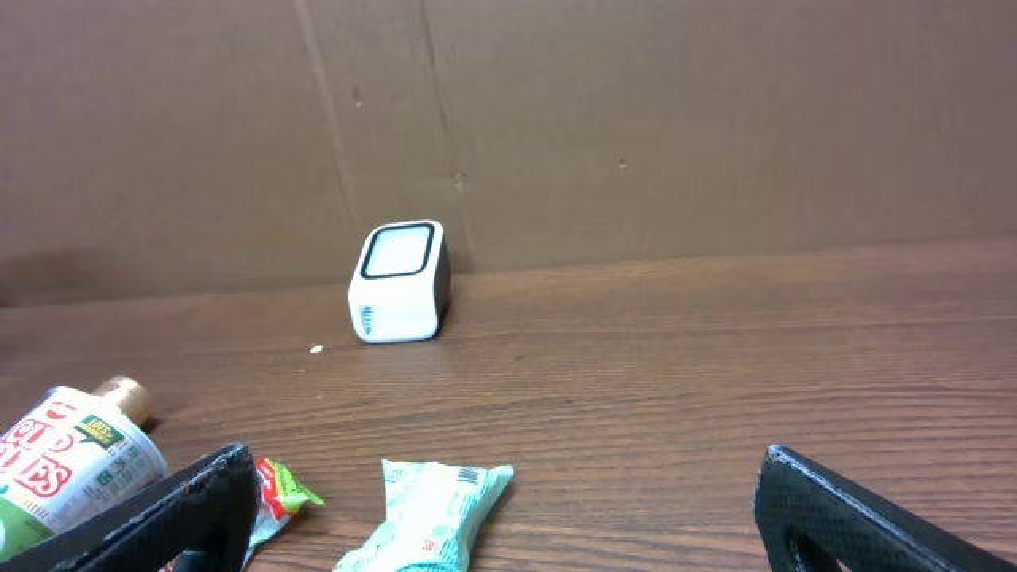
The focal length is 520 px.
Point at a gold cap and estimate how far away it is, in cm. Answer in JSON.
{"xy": [121, 390], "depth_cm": 43.2}
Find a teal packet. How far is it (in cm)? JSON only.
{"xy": [439, 494], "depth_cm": 28.8}
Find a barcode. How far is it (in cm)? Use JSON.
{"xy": [467, 474], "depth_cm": 30.1}
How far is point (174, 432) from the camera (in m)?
0.44
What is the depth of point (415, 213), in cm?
64.5
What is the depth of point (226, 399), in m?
0.48
